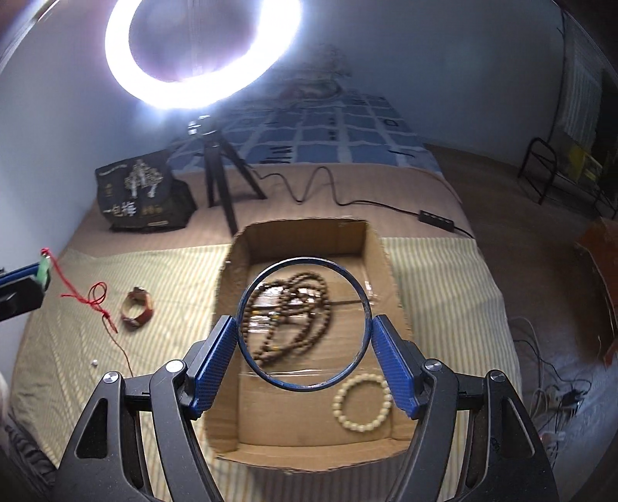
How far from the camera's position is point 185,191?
39.5cm

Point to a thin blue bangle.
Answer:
[305,261]

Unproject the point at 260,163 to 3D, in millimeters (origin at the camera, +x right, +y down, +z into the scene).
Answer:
(-109, -236, 565)

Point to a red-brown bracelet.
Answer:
(137, 309)

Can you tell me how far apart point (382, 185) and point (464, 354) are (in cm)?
34.9

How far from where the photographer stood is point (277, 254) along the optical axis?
1.058ft

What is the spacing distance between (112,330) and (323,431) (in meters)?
0.33

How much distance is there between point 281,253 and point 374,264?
0.12 m

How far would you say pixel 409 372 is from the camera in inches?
2.67

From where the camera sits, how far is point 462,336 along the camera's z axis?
9.20 inches

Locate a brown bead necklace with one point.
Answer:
(294, 313)

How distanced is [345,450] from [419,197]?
0.43m

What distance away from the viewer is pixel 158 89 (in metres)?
0.21

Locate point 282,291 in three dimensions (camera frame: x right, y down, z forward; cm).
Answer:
(-2.5, 4.2, 28.1)

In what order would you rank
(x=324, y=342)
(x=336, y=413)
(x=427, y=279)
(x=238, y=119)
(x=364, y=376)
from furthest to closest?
1. (x=238, y=119)
2. (x=427, y=279)
3. (x=324, y=342)
4. (x=364, y=376)
5. (x=336, y=413)

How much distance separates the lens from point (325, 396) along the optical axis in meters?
0.21

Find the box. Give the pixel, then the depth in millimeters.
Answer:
(305,236), 306 millimeters

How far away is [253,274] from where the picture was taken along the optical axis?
0.31m

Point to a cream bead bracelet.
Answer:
(363, 402)

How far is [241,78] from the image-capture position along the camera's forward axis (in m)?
0.23

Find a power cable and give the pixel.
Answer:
(342,204)

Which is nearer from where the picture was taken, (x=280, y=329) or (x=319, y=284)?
(x=280, y=329)
